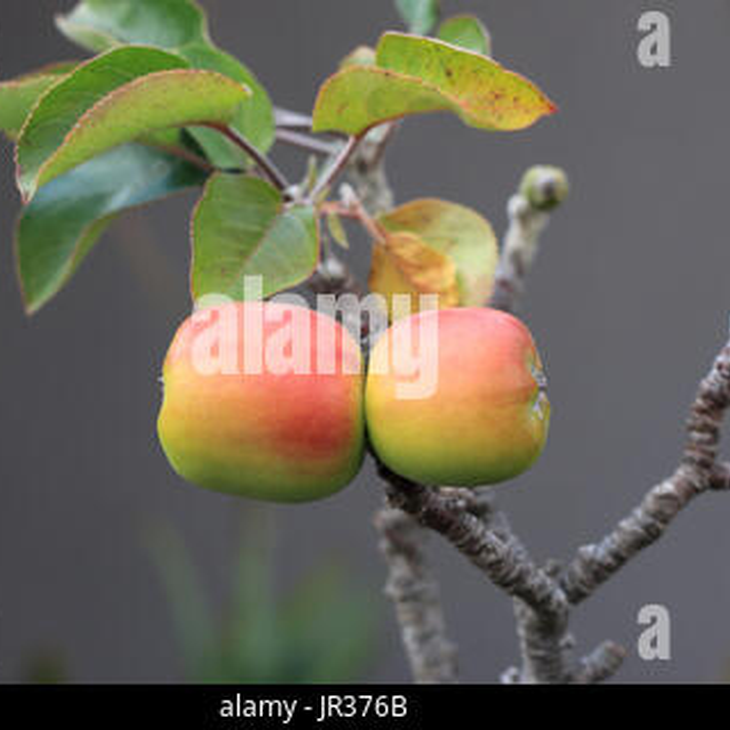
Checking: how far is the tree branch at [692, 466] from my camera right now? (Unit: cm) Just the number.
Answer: 57.3
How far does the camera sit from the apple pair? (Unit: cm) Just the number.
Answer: 48.2
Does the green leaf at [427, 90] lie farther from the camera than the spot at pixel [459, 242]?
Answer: nope
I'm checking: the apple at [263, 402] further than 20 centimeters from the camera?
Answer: yep
